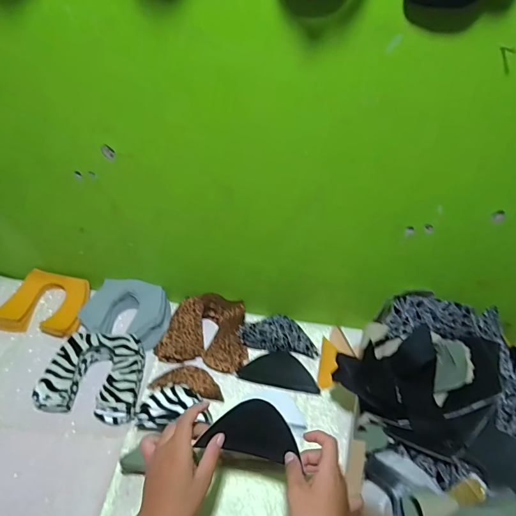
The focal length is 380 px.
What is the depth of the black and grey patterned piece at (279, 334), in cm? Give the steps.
Edge pixels: (239, 334), (316, 346)
Real size ≈ 14.9 cm
Apparent size = √((316 − 239)² + (346 − 334)²) = 78 px
Distance from the camera = focal length × real size / apparent size = 380 × 14.9 / 78 = 72.6 cm
